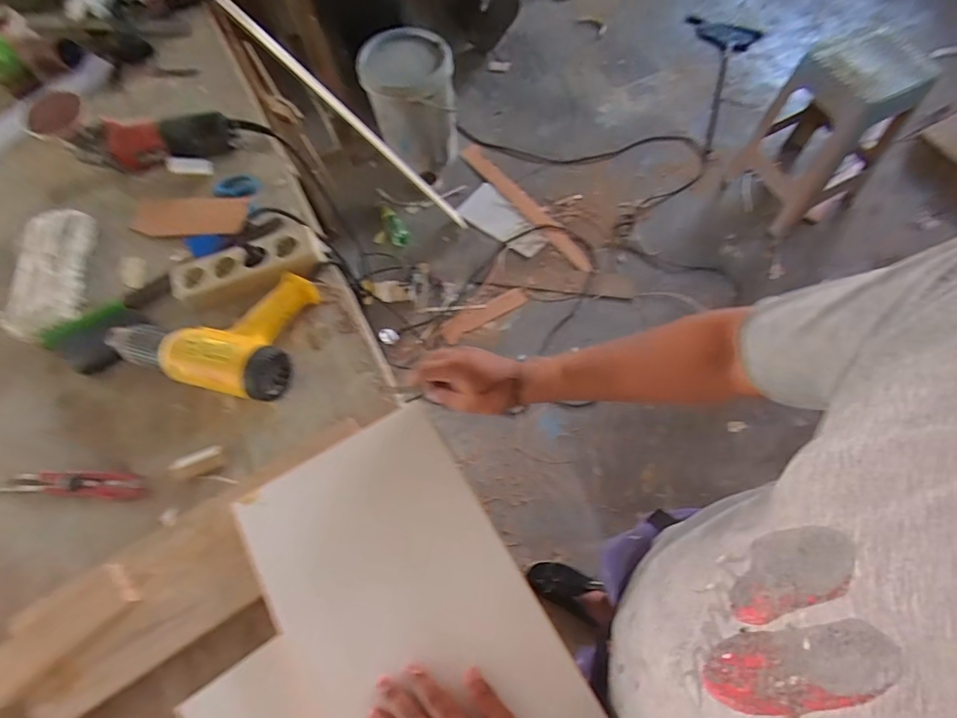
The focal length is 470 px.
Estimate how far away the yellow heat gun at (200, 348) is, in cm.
62.7
